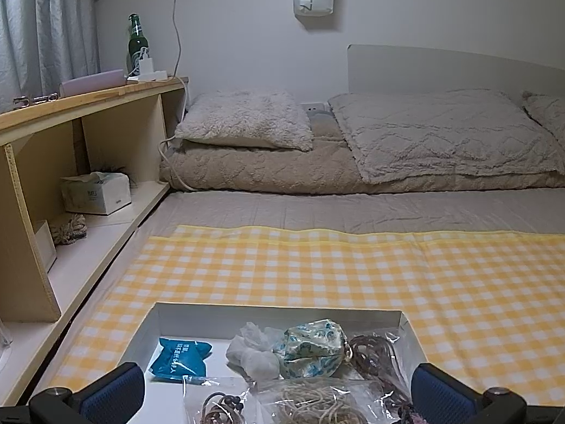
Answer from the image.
In the photo, does the blue packet lie right or left of the patterned teal fabric pouch?
Answer:
left
Does the blue packet come in narrower than 1 in? Write 1 for yes and 0 for no.
Answer:
0
